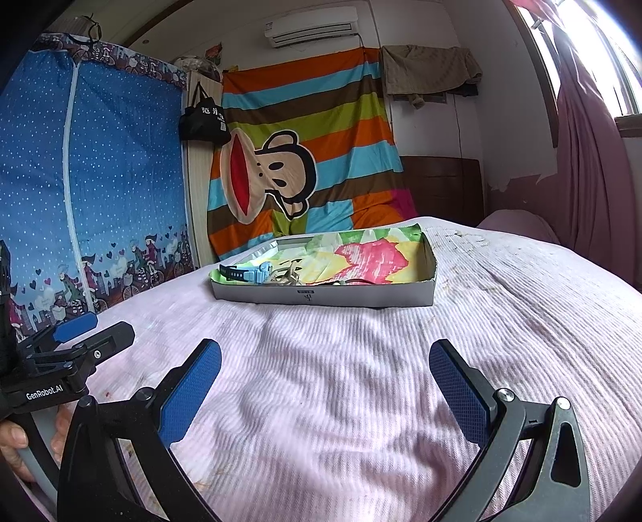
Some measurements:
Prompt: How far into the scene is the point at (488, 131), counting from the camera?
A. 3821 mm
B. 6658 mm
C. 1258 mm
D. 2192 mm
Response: C.

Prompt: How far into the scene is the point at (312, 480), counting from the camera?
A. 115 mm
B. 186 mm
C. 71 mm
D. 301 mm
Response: A.

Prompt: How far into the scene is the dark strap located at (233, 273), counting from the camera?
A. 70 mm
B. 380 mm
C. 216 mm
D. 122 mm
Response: B.

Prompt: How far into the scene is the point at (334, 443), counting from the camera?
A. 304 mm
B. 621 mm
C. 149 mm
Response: C.

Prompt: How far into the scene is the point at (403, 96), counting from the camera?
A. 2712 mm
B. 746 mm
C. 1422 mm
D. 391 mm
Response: C.

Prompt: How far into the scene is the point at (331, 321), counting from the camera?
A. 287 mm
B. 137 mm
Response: A.

